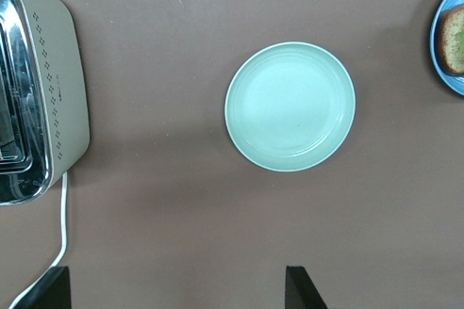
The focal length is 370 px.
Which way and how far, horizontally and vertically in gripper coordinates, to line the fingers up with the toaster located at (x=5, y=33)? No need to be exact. 19 cm left / 15 cm up.
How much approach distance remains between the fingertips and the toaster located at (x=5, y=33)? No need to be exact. Around 21 cm.
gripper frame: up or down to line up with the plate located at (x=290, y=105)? Up.
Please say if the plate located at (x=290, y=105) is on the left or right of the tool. Right.
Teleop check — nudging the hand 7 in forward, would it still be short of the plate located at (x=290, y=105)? Yes.
